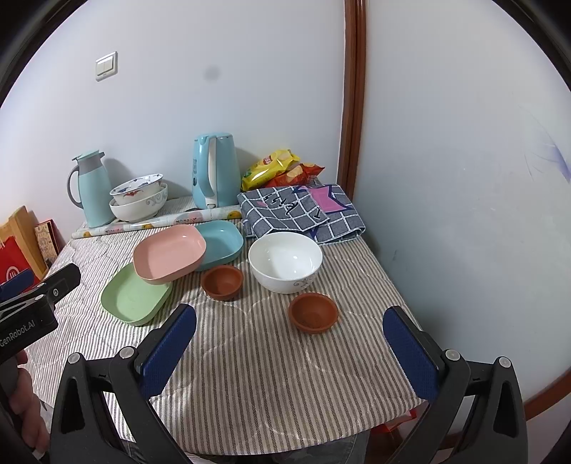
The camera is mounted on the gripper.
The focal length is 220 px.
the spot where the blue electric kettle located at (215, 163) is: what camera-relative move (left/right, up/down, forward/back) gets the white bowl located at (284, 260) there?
left 7.0 in, up 9.1 in and forward 4.0 in

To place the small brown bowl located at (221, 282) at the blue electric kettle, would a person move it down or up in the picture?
up

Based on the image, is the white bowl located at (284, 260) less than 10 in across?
yep

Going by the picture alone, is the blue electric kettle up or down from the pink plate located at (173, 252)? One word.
up

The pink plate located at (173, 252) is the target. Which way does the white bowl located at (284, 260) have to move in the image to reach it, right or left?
left

